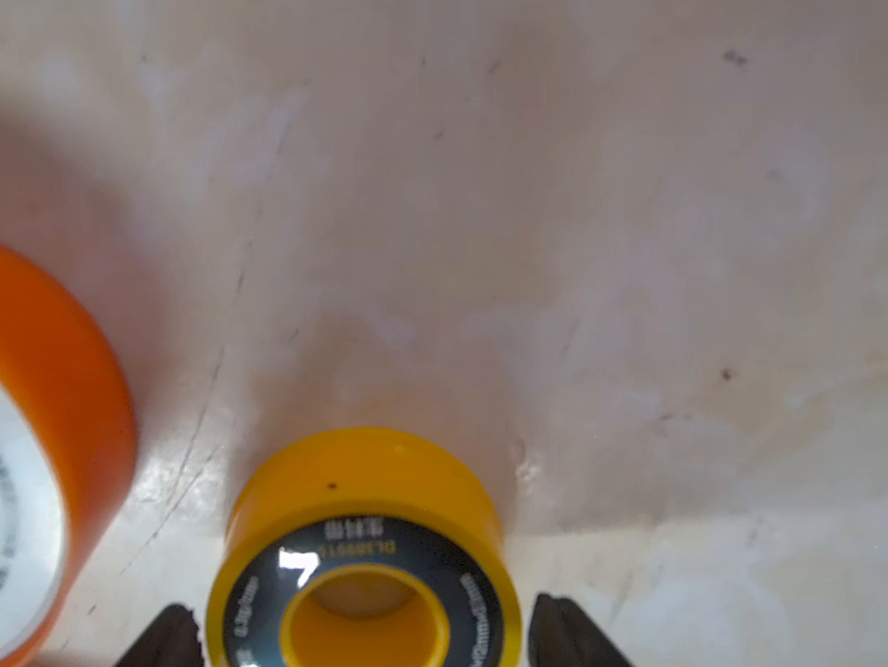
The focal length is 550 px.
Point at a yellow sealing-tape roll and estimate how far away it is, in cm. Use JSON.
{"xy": [362, 617], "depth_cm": 11.1}
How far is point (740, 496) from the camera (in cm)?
10.9
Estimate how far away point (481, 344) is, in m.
0.100
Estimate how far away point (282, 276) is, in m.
0.096
